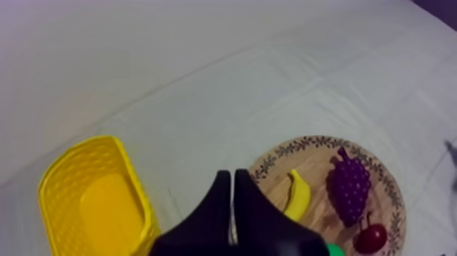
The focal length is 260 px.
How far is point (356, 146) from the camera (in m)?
0.503
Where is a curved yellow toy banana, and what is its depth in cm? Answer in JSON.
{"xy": [300, 189], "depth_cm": 43.6}
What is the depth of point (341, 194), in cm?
42.1
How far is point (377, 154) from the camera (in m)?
0.491
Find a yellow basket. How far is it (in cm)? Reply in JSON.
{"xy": [100, 221], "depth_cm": 45.2}
